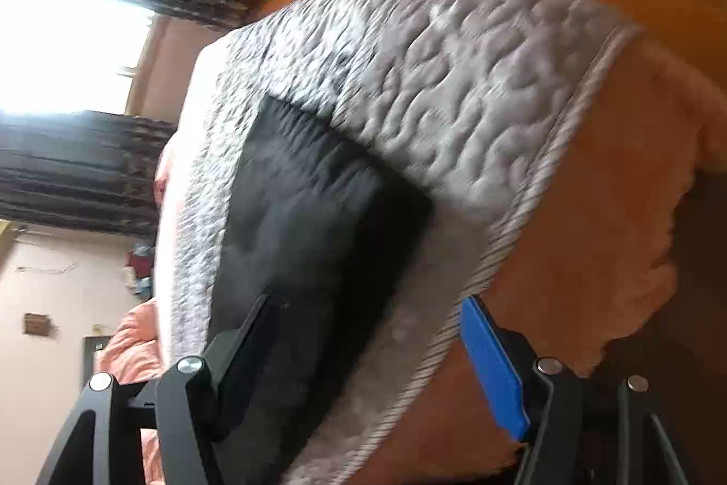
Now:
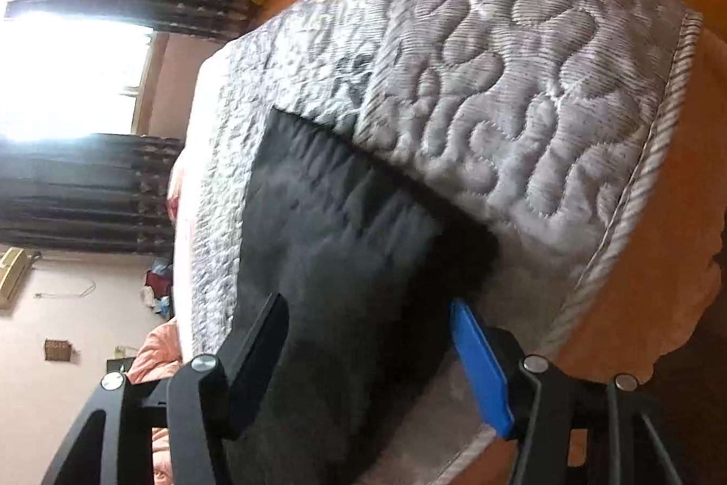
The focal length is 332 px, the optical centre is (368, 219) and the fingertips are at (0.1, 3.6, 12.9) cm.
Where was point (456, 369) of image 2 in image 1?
[398, 312]
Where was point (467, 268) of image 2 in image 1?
[408, 221]
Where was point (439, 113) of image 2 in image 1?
[398, 103]
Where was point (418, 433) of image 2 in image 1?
[367, 375]
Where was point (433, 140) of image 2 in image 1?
[392, 124]
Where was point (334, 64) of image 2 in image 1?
[321, 59]
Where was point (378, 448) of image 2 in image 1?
[332, 394]
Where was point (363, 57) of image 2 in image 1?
[345, 56]
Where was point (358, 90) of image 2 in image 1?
[339, 82]
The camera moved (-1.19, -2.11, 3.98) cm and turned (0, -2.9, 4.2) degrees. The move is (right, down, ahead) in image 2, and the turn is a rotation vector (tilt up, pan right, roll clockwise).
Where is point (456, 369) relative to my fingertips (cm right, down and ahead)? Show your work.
Match in image 1: (398, 312)
Lens distortion: too large to triangulate
Depth by eye ~ 14.8 cm
Right of the camera ~ 4.4 cm
Down from the camera ~ 7.4 cm
Offset = (right, down, depth) - fingertips = (4.4, 7.4, 14.8) - (0.1, 3.6, 12.9) = (4.3, 3.8, 1.9) cm
Would the fingertips close on that exact spot? no
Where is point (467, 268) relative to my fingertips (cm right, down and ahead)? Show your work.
Match in image 1: (408, 221)
Lens distortion: small
With the camera's turn undone = (408, 221) rotated by (0, 2.9, -4.2) degrees = (425, 217)
Disparity in y = 217 - 268 = -51 px
Pixels from centre = 217 - 219 = -2 px
Depth = (focal length * move down - pixels from centre * move ahead) / disparity = (332 * (-2.11) - (-2) * 3.98) / (-51) = (-700.52 - (-7.96)) / (-51) = -692.56 / (-51) = 13.6 cm
Right of the camera ~ 4.2 cm
Down from the camera ~ 2.1 cm
Offset = (right, down, depth) - fingertips = (4.2, 2.1, 13.6) - (0.1, 3.6, 12.9) = (4.1, -1.5, 0.7) cm
Would the fingertips close on that exact spot? maybe
